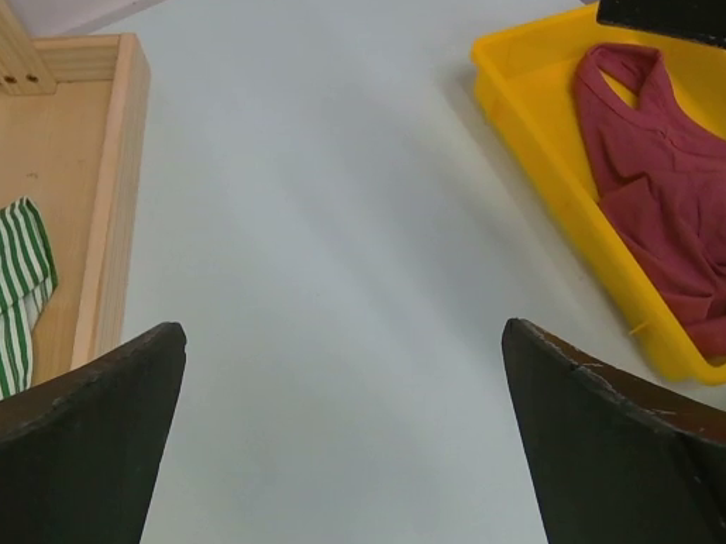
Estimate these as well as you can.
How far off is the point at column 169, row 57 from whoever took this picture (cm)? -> Looks like 59.7 cm.
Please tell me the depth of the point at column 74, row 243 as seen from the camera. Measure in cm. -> Its depth is about 48.8 cm.
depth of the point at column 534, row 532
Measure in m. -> I'd say 0.412 m.
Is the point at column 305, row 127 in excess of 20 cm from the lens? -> yes
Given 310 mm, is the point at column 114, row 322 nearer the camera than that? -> no
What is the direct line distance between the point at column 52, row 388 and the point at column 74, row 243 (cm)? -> I'd say 44.5 cm.
